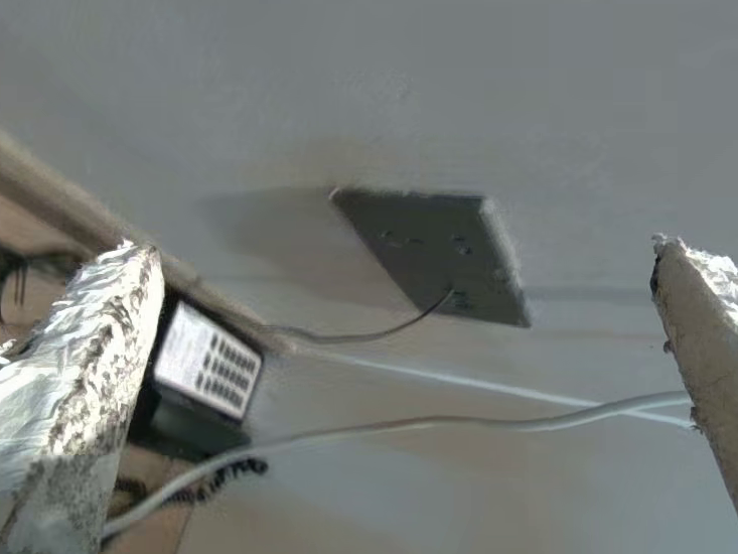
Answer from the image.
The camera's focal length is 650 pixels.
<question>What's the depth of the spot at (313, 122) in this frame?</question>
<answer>32.9 cm.</answer>
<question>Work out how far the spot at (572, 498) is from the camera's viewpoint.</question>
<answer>61.4 cm.</answer>
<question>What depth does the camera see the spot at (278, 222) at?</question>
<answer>45.7 cm.</answer>
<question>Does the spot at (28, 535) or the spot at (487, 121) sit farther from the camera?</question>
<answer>The spot at (487, 121).</answer>
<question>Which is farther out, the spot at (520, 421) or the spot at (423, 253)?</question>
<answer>The spot at (520, 421).</answer>
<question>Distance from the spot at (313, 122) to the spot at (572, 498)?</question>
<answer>46.7 cm.</answer>
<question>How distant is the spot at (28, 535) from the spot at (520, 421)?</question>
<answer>64.7 cm.</answer>
